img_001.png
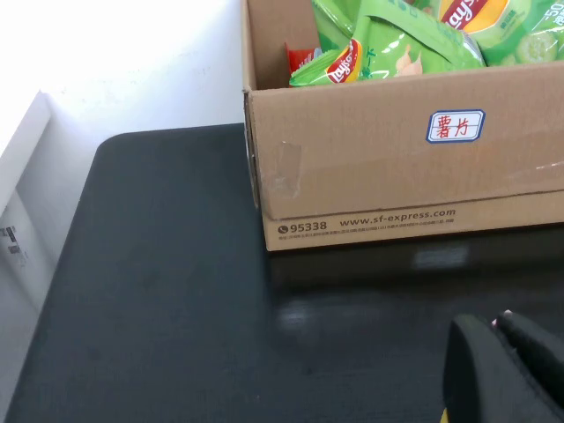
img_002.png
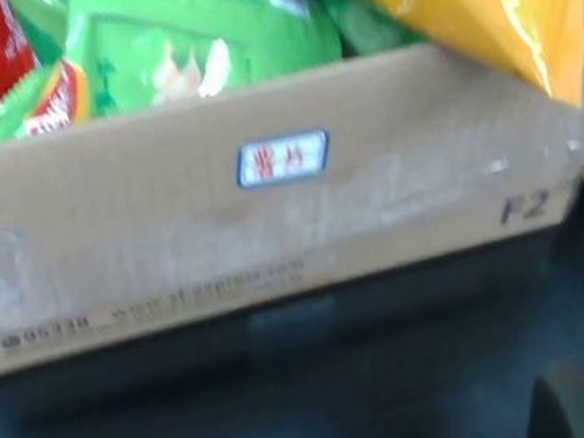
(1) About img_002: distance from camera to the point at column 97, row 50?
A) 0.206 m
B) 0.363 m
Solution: B) 0.363 m
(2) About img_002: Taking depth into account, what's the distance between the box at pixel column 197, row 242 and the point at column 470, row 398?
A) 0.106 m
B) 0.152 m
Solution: B) 0.152 m
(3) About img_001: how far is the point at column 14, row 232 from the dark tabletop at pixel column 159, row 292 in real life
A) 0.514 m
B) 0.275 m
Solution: B) 0.275 m
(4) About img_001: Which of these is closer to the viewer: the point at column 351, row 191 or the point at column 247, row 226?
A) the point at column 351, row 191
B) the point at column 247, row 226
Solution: A) the point at column 351, row 191
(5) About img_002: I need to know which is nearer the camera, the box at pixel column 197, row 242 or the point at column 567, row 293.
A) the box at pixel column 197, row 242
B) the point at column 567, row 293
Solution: A) the box at pixel column 197, row 242
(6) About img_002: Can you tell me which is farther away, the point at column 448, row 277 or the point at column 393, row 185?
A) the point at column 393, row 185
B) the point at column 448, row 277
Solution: B) the point at column 448, row 277
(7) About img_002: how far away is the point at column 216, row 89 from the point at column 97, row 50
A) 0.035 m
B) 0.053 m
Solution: B) 0.053 m
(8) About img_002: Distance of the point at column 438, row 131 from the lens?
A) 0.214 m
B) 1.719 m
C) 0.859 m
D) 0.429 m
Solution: D) 0.429 m
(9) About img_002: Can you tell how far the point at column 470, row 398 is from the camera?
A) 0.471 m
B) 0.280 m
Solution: A) 0.471 m
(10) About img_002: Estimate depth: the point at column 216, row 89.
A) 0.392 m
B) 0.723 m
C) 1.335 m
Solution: A) 0.392 m
